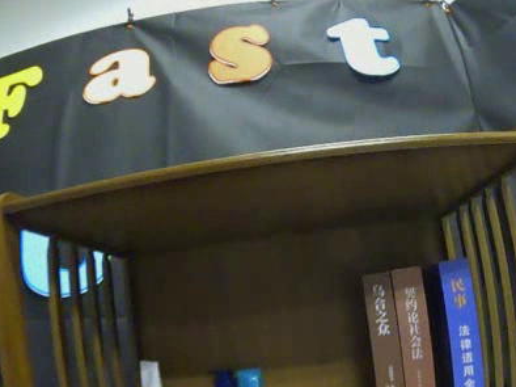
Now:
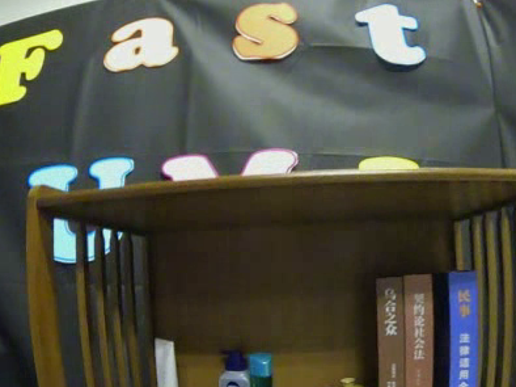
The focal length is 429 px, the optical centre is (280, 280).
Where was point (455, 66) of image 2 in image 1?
[430, 72]
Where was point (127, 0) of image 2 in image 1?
[103, 33]
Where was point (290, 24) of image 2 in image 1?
[262, 45]
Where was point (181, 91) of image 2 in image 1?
[160, 118]
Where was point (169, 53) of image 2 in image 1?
[146, 82]
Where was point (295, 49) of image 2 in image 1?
[270, 69]
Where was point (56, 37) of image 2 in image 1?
[37, 73]
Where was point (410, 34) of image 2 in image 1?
[382, 45]
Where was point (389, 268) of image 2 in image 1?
[376, 268]
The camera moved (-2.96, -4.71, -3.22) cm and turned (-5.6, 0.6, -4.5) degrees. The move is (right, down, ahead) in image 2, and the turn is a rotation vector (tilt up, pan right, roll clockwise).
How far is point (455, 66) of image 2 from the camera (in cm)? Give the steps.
Match in image 1: (430, 72)
Lens distortion: too large to triangulate
Depth ≈ 112.2 cm
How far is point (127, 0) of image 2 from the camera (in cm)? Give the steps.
Match in image 1: (103, 33)
Lens distortion: too large to triangulate
Depth ≈ 114.7 cm
